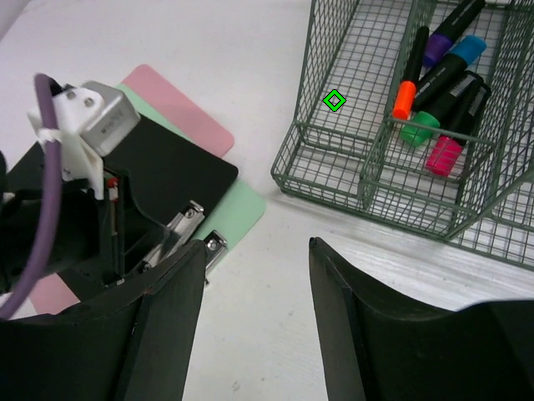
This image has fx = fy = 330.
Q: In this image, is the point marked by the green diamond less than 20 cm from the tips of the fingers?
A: No.
